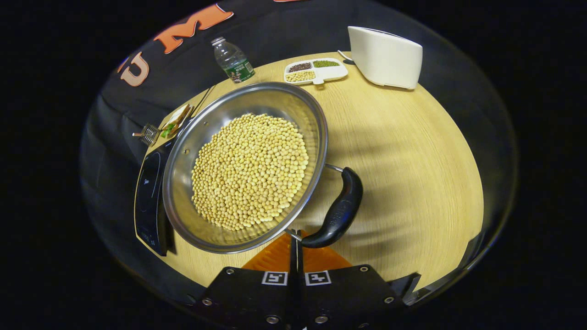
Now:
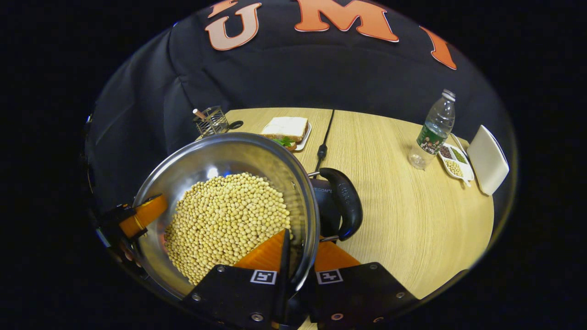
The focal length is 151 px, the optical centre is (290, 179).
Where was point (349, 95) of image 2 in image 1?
hidden
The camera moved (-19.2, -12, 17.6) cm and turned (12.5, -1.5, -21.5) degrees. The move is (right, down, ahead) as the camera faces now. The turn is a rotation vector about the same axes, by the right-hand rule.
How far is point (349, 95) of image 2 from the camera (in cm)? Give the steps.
In image 1: hidden, so can't triangulate
Estimated depth ~ 40.3 cm
